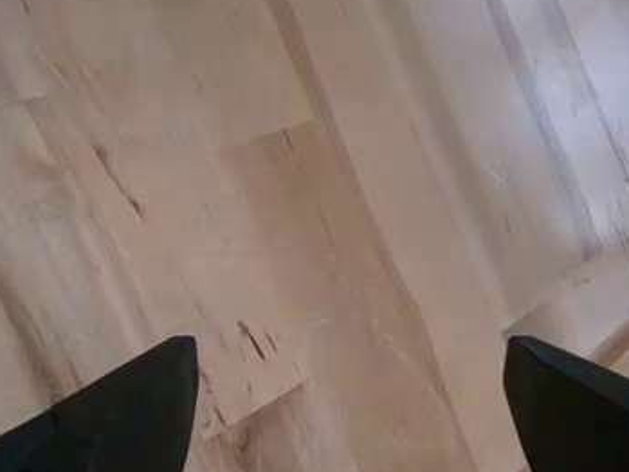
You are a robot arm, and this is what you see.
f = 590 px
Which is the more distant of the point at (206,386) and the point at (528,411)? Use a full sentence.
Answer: Comparing the point at (206,386) with the point at (528,411), the object at greater depth is the point at (206,386).
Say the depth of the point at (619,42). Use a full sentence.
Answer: The camera is separated from the point at (619,42) by 33.0 cm.
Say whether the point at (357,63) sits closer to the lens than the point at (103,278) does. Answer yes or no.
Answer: no
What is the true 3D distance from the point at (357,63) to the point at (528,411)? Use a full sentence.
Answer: Between the point at (357,63) and the point at (528,411), the distance is 16.2 cm.
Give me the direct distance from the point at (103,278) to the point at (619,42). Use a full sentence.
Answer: From the point at (103,278) to the point at (619,42) it is 30.5 cm.
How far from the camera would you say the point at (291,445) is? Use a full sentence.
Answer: By my estimate, the point at (291,445) is 18.4 cm from the camera.
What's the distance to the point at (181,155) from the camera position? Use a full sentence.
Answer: The point at (181,155) is at a depth of 18.6 cm.
